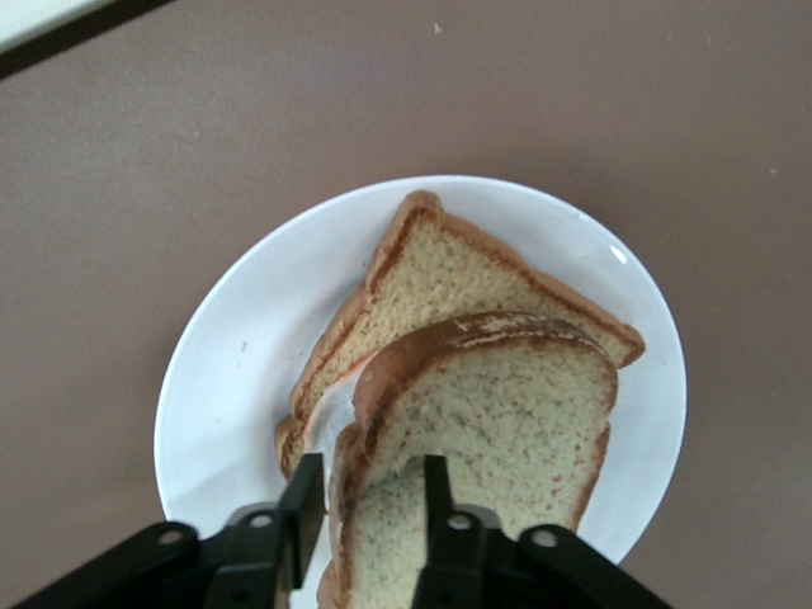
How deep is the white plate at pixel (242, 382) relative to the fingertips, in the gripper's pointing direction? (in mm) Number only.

37

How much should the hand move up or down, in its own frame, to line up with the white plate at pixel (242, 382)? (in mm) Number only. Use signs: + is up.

25

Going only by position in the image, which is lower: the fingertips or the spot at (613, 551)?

the spot at (613, 551)

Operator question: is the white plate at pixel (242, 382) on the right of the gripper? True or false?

false

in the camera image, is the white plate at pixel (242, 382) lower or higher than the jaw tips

higher

